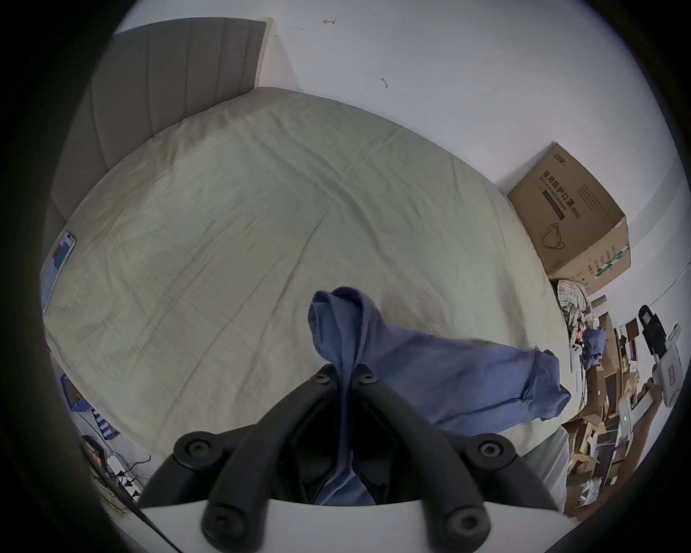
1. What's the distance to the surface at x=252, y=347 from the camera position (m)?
Roughly 0.188 m from the viewpoint.
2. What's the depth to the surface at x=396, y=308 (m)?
0.267 m from the camera.
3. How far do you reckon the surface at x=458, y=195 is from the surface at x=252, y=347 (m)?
Approximately 0.653 m.
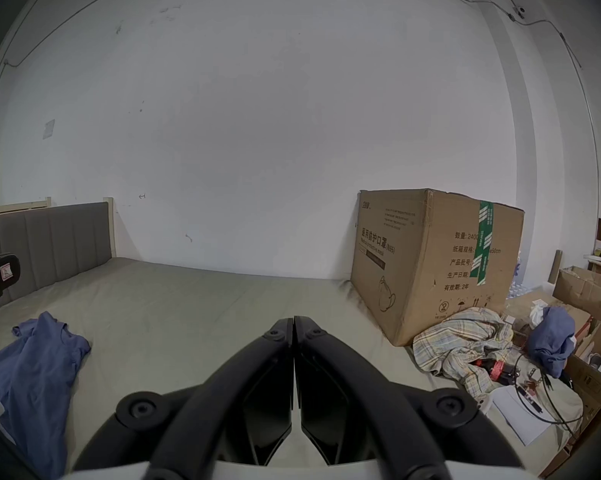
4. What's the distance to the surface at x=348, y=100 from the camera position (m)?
Roughly 1.011 m from the viewpoint.
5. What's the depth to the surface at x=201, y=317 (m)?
0.682 m from the camera.
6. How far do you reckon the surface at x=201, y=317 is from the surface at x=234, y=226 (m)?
Approximately 0.564 m.
